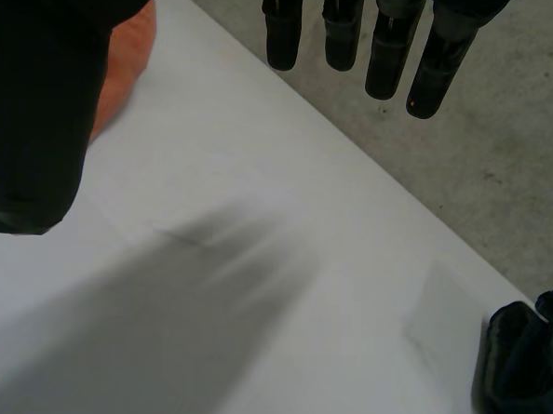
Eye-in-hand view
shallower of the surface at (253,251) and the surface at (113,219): the surface at (113,219)
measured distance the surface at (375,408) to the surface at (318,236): 0.15 meters
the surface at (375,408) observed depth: 0.24 meters
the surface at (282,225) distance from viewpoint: 0.33 meters
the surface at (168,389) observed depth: 0.17 meters
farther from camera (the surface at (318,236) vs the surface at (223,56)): the surface at (223,56)
